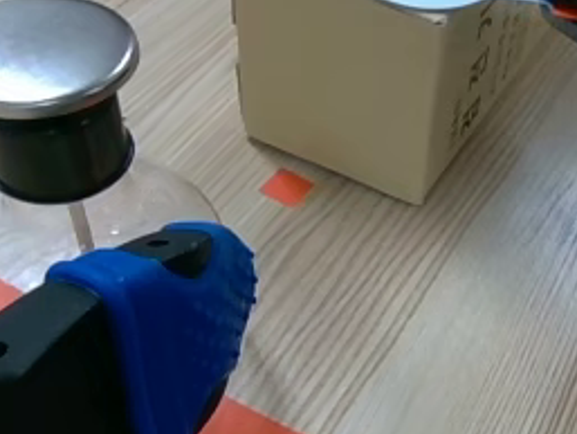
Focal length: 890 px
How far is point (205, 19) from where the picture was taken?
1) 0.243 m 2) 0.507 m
2
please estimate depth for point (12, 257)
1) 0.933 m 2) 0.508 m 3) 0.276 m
3
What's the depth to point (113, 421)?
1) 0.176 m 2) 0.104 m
2
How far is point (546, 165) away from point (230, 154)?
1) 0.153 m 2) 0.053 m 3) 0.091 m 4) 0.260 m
1
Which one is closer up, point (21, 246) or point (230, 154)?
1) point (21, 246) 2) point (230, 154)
1
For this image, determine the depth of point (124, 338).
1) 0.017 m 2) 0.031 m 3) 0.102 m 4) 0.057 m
3
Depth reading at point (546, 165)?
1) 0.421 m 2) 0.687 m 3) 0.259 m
1
